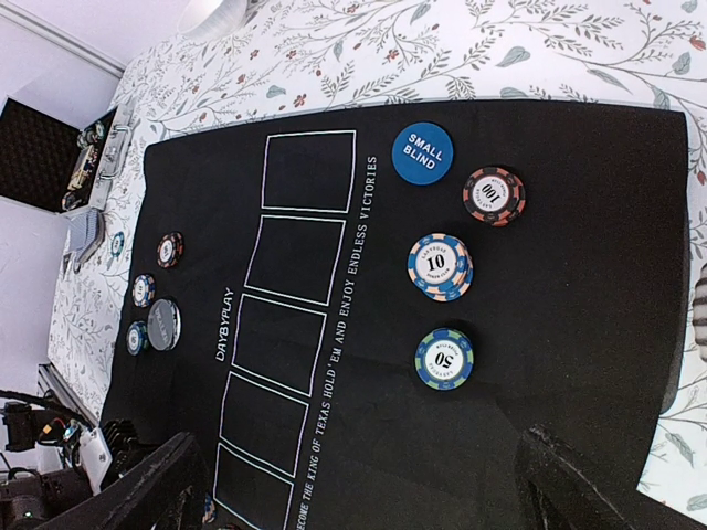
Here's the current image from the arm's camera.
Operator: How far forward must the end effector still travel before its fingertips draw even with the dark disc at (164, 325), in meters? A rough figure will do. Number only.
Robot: 0.26
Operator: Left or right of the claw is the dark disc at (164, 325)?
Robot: left
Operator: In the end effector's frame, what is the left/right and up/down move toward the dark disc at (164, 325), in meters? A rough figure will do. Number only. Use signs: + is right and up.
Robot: [-0.22, -0.14]
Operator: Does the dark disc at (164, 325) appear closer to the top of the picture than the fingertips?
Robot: yes
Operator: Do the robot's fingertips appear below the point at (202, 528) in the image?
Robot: no
